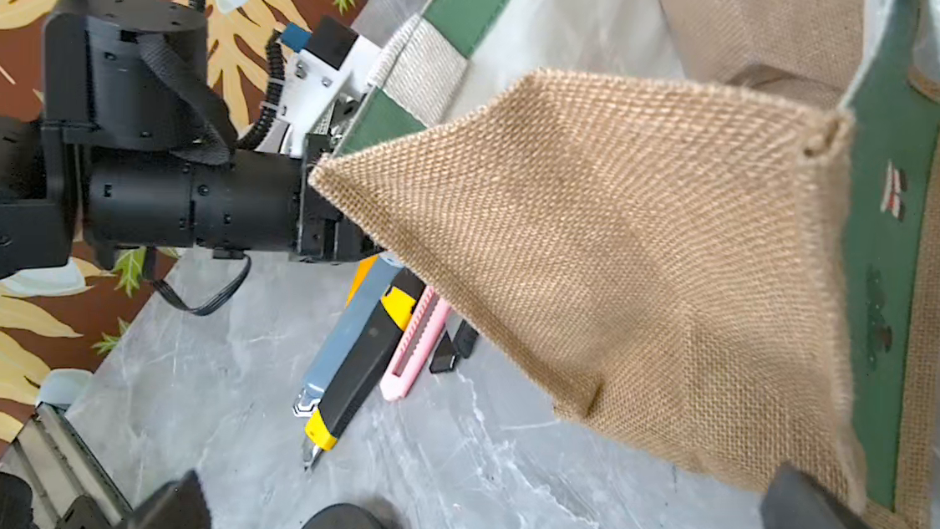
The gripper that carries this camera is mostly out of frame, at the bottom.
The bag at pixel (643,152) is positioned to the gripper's right.
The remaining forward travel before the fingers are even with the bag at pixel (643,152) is 8.8 cm.
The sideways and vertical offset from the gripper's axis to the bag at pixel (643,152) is 4.9 cm to the right and 2.4 cm up.
